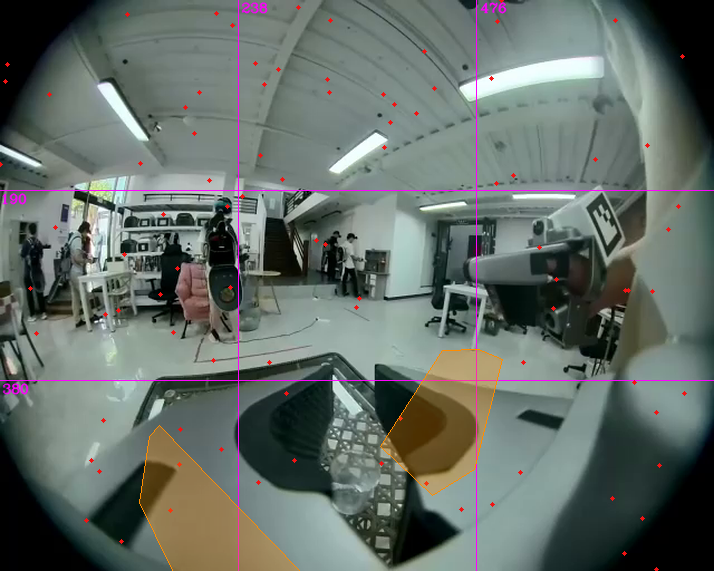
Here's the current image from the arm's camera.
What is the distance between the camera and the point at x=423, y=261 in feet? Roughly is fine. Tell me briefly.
Maybe 16 feet.
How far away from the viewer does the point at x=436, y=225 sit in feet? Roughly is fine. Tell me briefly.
Estimated at 16 feet.
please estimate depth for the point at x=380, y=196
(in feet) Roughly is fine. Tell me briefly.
Depth: 14 feet.
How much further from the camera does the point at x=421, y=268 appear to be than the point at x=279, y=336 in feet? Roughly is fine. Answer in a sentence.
My estimate is 10 feet.
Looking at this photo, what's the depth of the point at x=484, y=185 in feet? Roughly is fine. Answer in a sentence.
The depth is 9 feet.
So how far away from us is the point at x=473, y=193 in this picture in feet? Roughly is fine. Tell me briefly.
Around 10 feet.
